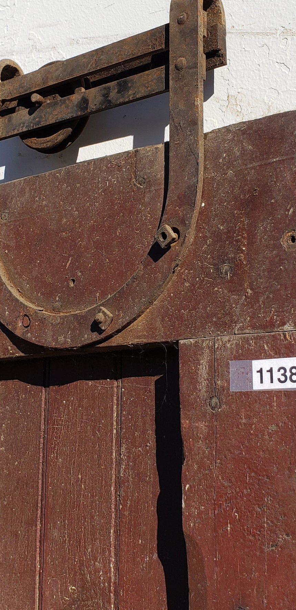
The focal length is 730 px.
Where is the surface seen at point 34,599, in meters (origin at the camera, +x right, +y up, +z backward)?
(-0.20, -0.51, -1.29)

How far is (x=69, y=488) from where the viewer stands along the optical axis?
50.7 inches

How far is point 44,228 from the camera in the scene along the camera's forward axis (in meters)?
1.33

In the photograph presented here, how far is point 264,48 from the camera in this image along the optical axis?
1.22 meters

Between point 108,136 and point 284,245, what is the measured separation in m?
0.50

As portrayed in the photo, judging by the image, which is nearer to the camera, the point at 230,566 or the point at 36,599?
the point at 230,566

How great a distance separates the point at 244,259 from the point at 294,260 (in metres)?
0.08

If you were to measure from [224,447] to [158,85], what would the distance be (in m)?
0.60

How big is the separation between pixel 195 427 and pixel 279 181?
0.38m

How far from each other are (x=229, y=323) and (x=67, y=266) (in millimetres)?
345

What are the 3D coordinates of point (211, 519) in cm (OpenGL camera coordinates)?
(9, -30, -106)

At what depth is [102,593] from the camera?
1222 mm

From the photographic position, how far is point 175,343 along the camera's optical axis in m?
1.15

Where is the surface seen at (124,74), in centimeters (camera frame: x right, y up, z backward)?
(-4, 42, -132)

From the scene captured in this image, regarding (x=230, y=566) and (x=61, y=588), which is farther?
(x=61, y=588)

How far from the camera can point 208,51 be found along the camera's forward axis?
4.01ft

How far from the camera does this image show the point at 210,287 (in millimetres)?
1101

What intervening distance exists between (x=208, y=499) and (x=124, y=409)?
0.79ft

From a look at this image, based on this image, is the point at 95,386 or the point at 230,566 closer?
the point at 230,566

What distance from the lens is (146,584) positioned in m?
1.18

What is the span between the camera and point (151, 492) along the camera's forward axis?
3.92 feet
